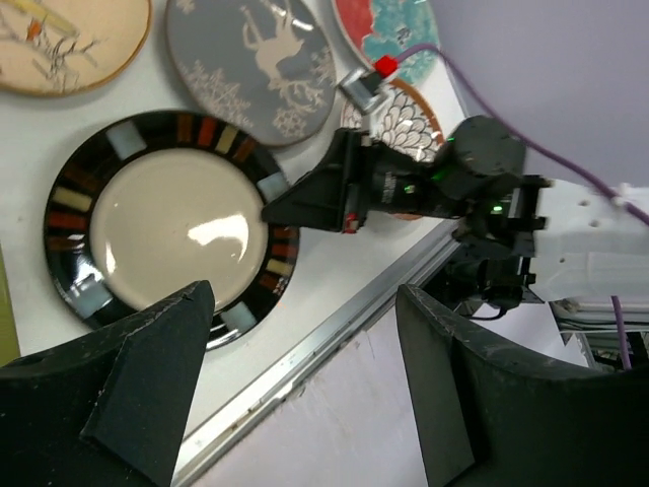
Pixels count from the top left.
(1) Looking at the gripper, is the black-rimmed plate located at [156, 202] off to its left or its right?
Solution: Left
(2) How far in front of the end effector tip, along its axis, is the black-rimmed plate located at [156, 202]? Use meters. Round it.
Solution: 0.20 m
